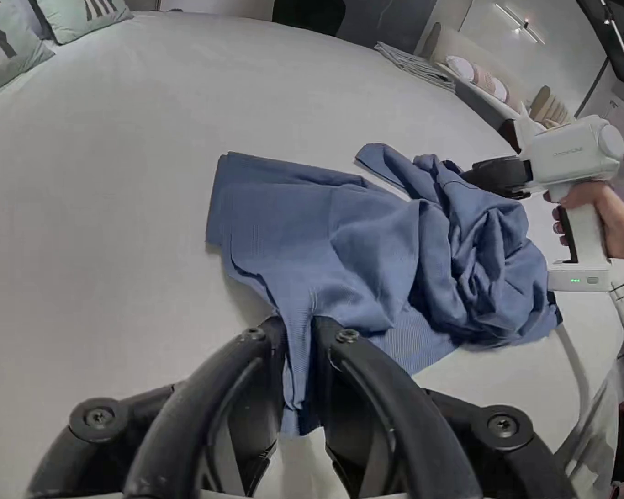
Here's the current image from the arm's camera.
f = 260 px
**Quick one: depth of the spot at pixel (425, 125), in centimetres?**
45.9 centimeters

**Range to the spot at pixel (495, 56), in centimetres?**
210.8 centimeters

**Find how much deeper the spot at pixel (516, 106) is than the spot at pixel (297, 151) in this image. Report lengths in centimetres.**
189.1 centimeters

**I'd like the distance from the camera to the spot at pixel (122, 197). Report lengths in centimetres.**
17.1 centimeters

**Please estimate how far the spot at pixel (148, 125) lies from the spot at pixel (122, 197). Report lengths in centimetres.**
11.1 centimeters

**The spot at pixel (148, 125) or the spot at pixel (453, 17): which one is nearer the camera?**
the spot at pixel (148, 125)

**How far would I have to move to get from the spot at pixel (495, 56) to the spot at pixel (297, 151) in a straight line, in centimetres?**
377.7 centimeters

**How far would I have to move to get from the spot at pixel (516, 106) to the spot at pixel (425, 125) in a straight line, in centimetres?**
315.6 centimeters

